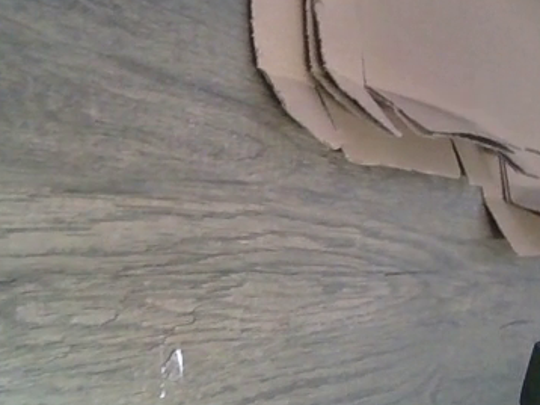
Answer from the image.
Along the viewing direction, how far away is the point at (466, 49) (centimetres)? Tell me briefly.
In this image, the depth of the point at (466, 49) is roughly 57.2cm.
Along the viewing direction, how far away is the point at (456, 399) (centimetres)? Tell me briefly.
In this image, the depth of the point at (456, 399) is roughly 47.7cm.
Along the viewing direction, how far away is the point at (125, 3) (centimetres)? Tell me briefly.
In this image, the depth of the point at (125, 3) is roughly 29.0cm.
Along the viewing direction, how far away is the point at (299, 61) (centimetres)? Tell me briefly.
In this image, the depth of the point at (299, 61) is roughly 38.2cm.
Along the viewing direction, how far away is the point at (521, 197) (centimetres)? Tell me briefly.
In this image, the depth of the point at (521, 197) is roughly 61.0cm.
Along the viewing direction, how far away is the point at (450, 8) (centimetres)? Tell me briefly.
In this image, the depth of the point at (450, 8) is roughly 55.9cm.
